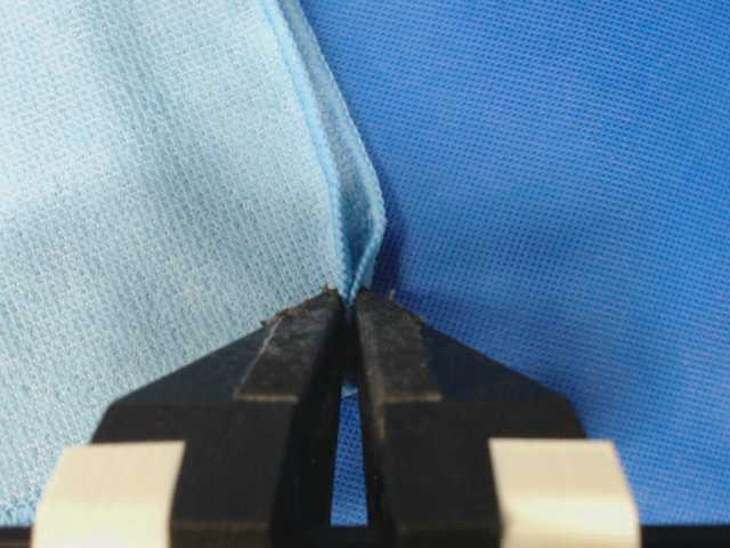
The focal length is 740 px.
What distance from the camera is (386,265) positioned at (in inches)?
6.74

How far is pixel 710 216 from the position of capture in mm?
166

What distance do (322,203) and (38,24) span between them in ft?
0.234

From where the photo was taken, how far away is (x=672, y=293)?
164 millimetres

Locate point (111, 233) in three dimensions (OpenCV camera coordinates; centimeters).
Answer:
(-5.7, -1.2, 16.9)

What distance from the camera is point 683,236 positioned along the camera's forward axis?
0.165 metres

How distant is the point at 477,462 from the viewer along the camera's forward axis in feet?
0.248

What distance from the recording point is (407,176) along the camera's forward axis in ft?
0.538

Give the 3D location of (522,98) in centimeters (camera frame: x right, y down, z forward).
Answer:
(3.6, -4.1, 16.4)

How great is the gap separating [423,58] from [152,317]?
0.084 metres

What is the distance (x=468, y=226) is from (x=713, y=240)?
0.184 ft

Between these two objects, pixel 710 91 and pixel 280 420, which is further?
pixel 710 91

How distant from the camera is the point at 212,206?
17.0cm

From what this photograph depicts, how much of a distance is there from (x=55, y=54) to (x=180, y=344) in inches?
2.68

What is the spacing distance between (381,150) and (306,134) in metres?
0.018

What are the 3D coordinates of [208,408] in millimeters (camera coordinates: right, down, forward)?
(-17, 14, 83)

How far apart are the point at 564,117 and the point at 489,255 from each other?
0.115 feet

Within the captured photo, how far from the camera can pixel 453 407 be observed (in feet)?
0.280

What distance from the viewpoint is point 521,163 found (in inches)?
6.40
